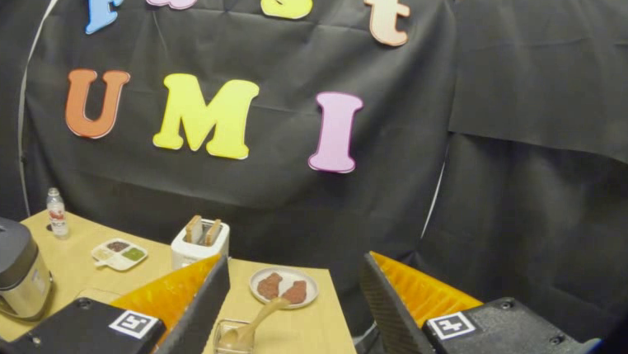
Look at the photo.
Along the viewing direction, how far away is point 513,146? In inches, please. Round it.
approximately 28 in

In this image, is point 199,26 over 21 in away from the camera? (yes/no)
yes

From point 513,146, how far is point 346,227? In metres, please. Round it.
approximately 0.70 m

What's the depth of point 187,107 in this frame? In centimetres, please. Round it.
approximately 88 cm

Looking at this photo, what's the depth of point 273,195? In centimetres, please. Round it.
approximately 96 cm

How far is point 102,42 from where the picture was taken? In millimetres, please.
approximately 707 mm

